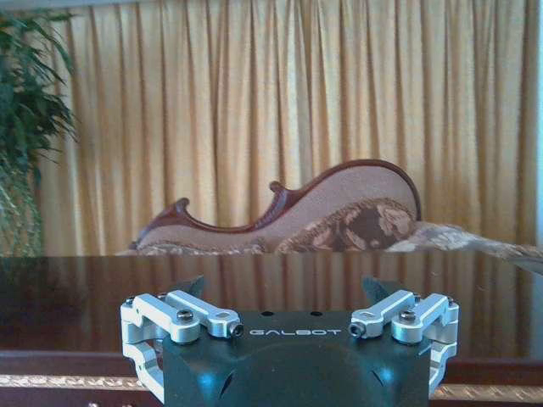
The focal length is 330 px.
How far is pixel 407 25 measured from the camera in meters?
2.332

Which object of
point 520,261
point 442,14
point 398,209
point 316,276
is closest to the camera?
point 316,276

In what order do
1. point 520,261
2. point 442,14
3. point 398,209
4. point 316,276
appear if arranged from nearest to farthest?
point 316,276
point 520,261
point 398,209
point 442,14

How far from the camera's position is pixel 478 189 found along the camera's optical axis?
7.527 ft

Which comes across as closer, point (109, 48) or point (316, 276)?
point (316, 276)

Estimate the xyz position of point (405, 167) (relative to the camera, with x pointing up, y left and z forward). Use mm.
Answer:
(276, -991, 2386)

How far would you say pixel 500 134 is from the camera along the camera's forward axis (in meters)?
2.346

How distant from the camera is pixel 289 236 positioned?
1.734 meters

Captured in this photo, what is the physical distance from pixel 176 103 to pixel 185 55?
36.1 cm

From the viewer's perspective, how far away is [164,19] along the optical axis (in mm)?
2449

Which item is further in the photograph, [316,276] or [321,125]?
[321,125]

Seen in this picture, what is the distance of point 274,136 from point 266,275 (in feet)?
6.353

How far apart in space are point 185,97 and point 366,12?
144.8 centimetres

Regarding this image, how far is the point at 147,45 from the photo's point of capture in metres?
2.468

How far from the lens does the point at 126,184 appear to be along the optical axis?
8.403 feet

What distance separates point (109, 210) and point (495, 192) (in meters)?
2.877

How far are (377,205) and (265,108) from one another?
1.203m

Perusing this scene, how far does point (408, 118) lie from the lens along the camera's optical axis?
237.0cm

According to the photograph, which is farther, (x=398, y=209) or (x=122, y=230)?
(x=122, y=230)

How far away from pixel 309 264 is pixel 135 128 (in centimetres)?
227.9

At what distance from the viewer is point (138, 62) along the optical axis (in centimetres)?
248.1

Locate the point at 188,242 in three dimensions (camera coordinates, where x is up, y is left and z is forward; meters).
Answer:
(-0.206, 0.436, 1.837)

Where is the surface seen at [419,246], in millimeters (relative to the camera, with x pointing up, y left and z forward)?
(-162, -603, 1313)
